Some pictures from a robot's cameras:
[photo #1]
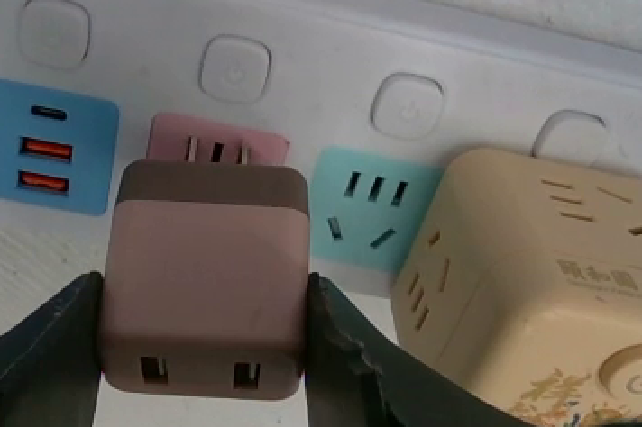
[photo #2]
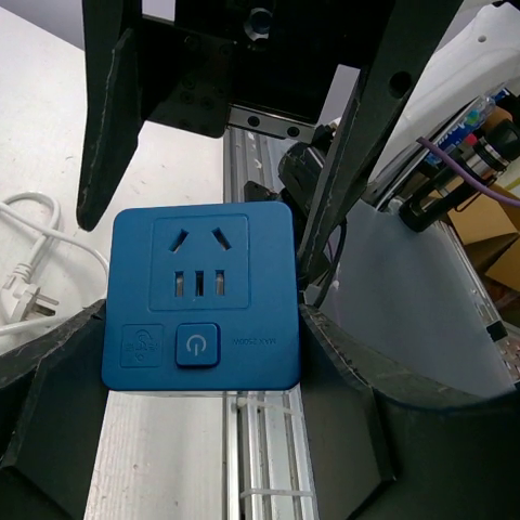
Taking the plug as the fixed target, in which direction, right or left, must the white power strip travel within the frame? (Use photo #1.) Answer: left
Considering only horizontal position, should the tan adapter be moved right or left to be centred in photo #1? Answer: left
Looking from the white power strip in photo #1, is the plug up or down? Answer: down
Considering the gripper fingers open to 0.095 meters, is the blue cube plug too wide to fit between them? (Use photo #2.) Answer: nope
